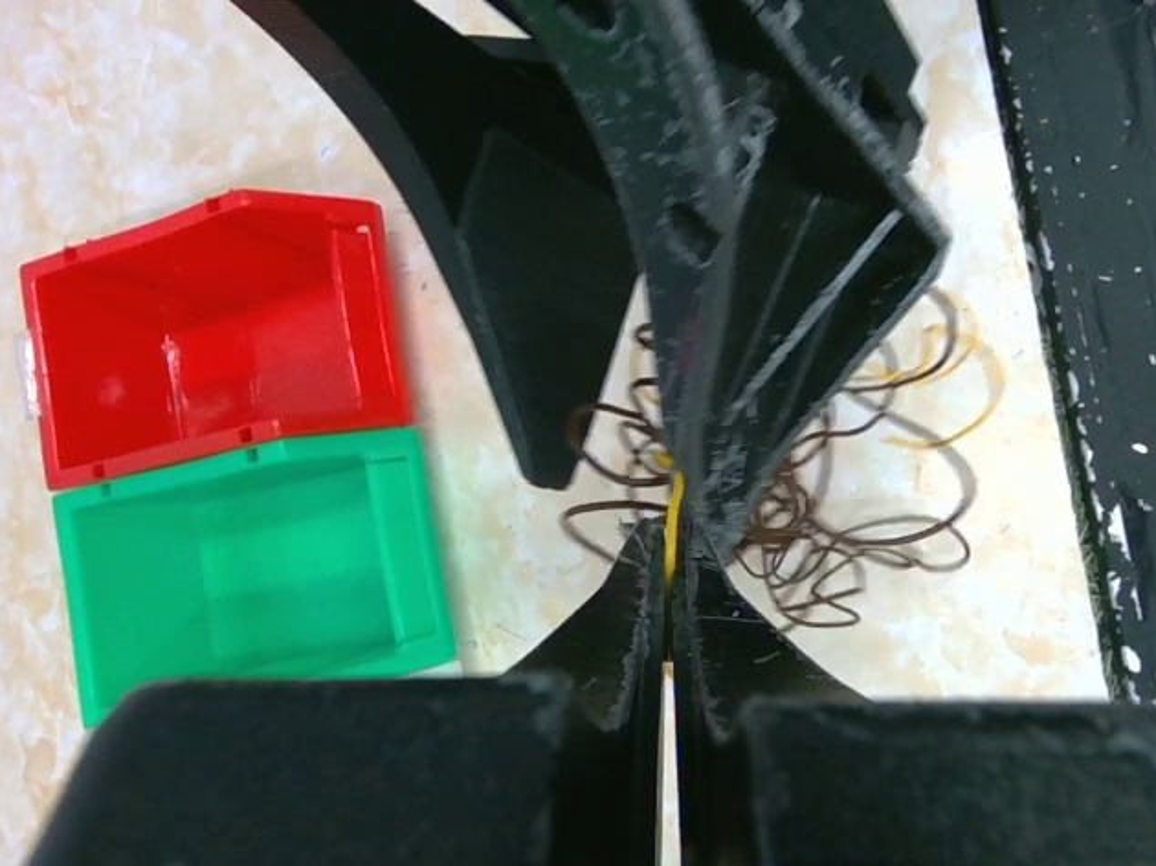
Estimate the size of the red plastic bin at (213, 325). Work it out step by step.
Real size ≈ 18.2 cm
Edge pixels: (35, 361), (389, 295)
Size in the image = √((389 − 35)² + (361 − 295)²) = 360 px
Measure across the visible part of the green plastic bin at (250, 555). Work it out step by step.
Real size ≈ 18.6 cm
Edge pixels: (68, 602), (435, 542)
Size in the image = √((435 − 68)² + (602 − 542)²) = 372 px
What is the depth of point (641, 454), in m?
0.408
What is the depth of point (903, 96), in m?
0.136
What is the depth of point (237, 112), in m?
0.468
